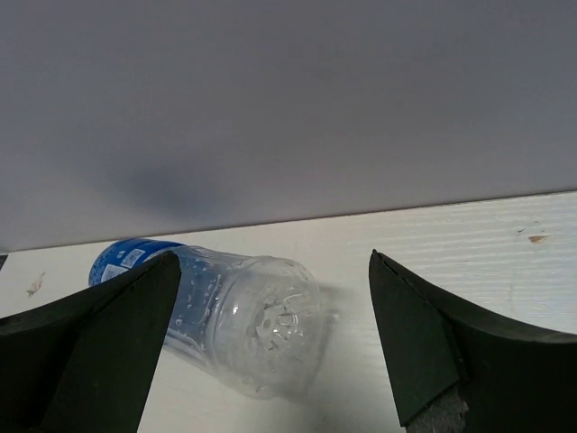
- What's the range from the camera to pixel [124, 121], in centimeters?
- around 17.6 cm
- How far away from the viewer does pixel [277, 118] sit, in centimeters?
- around 15.3 cm
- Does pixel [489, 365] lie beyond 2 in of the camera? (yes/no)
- yes
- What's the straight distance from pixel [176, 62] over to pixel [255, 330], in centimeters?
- around 15.3 cm
